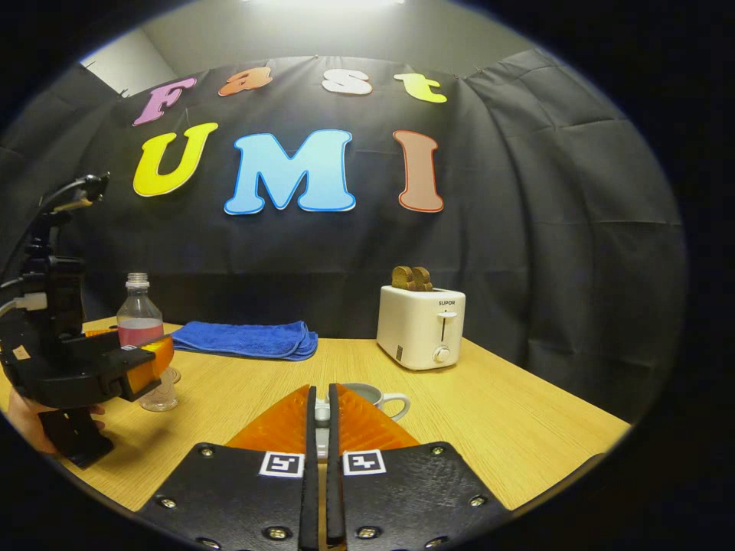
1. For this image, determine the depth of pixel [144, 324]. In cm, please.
Approx. 17.7 cm.
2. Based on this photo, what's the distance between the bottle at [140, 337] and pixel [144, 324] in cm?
Approx. 1.8 cm.
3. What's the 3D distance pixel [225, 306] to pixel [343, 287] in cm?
Approx. 32.5 cm.
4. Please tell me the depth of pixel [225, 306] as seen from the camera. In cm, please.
Approx. 57.0 cm.
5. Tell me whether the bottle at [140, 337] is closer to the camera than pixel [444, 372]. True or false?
True.
